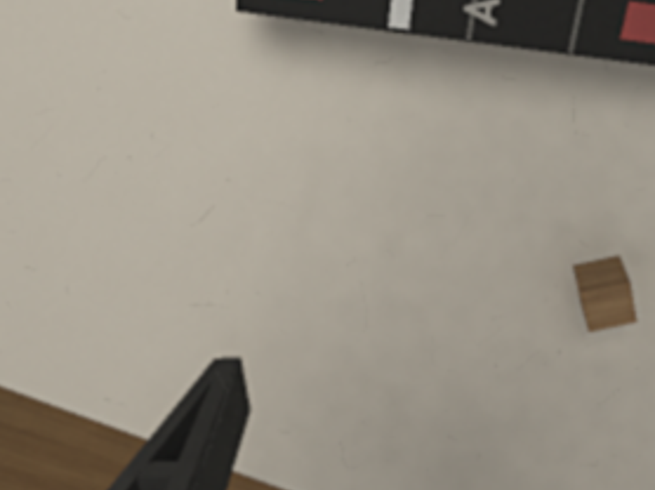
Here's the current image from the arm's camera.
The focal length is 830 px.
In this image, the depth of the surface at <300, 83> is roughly 32 centimeters.
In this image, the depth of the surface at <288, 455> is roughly 42 centimeters.
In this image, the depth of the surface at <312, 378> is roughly 40 centimeters.
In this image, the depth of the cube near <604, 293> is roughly 33 centimeters.
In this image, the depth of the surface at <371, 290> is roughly 37 centimeters.
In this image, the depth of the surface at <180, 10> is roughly 31 centimeters.
